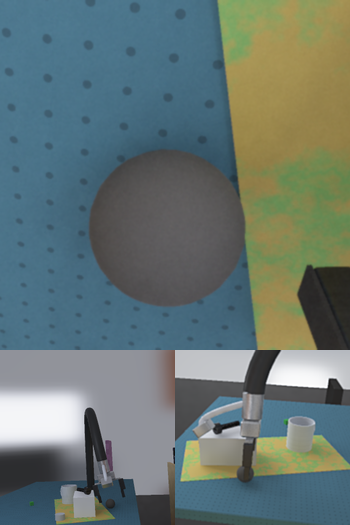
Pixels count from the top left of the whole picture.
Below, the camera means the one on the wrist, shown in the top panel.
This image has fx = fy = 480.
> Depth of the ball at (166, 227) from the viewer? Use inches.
4.4 in.
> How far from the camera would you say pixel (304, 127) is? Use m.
0.136 m.
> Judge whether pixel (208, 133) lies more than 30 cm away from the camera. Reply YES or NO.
NO.
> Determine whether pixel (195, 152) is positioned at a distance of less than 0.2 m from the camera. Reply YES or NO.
YES.
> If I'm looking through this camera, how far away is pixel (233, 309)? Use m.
0.184 m.
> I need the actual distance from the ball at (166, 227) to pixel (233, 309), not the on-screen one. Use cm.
8.5 cm.
